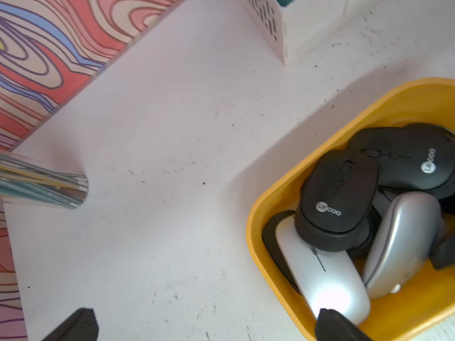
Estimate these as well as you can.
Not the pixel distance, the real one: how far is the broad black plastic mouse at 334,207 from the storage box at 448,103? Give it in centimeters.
15 centimeters.
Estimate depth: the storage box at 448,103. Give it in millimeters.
235 millimeters.
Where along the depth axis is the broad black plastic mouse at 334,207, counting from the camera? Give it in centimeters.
22 centimeters.
